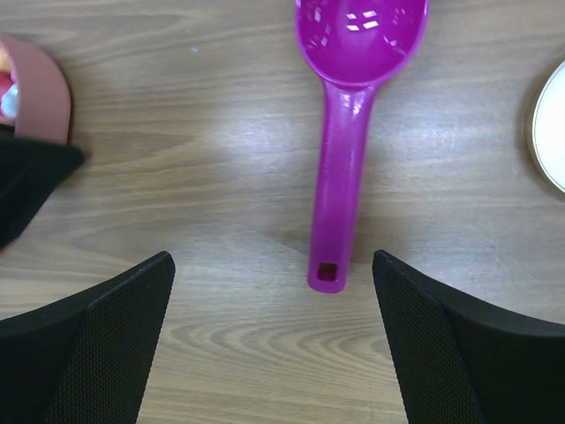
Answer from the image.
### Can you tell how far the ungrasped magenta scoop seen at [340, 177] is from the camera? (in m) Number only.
0.171

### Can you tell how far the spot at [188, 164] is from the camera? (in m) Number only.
0.224

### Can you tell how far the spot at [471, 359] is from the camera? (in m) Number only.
0.070

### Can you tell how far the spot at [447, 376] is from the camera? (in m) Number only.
0.081

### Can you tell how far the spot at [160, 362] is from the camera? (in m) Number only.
0.252

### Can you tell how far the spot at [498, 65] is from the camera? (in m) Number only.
0.180

